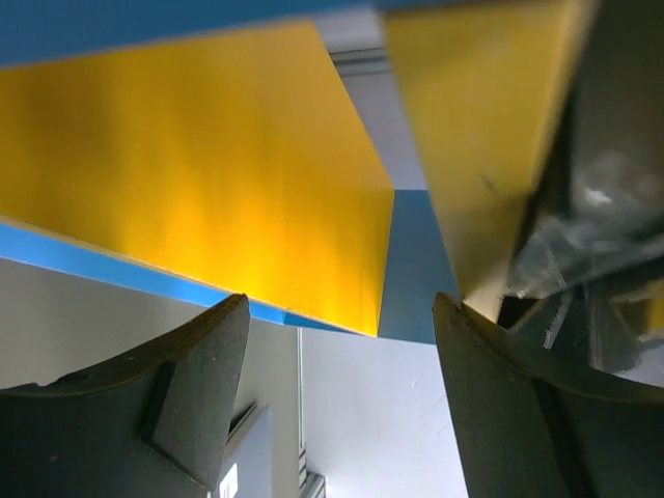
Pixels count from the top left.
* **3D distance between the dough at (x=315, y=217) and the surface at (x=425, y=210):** not in the image
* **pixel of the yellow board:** (x=208, y=176)
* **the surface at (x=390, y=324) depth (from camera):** 0.502 m
